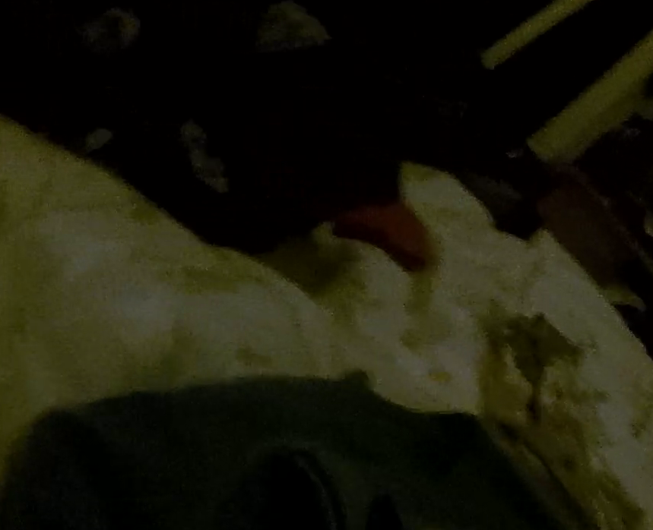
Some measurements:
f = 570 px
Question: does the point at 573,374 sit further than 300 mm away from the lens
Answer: Yes.

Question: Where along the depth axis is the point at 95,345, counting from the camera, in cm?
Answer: 17.7 cm.

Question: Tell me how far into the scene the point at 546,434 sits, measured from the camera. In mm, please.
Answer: 436 mm.

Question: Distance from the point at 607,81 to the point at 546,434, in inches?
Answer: 56.2 in.

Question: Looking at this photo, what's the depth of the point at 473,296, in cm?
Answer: 55.2 cm.

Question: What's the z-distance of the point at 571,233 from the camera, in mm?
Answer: 1576 mm.

